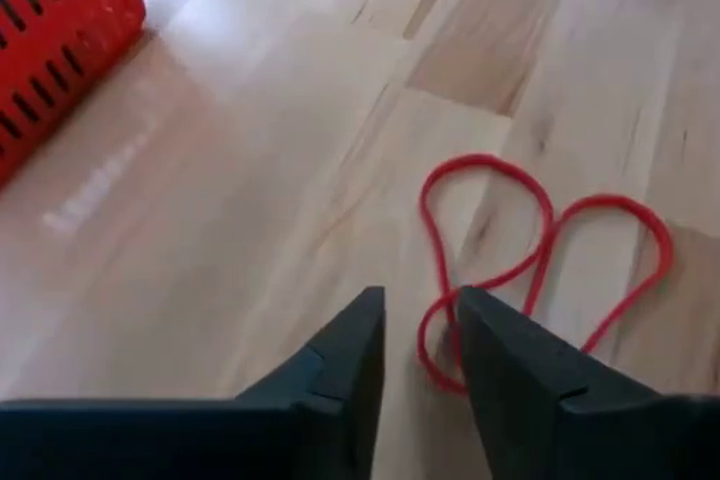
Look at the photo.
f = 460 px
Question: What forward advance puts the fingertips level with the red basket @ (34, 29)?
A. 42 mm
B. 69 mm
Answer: A

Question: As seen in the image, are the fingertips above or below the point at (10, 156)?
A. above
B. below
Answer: B

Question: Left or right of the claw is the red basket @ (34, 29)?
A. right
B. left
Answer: B

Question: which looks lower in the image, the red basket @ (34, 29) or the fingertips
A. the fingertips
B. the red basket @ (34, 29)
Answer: A

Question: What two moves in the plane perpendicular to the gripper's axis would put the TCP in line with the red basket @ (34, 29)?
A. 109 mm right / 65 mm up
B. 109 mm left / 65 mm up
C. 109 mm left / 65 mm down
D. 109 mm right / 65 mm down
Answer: B

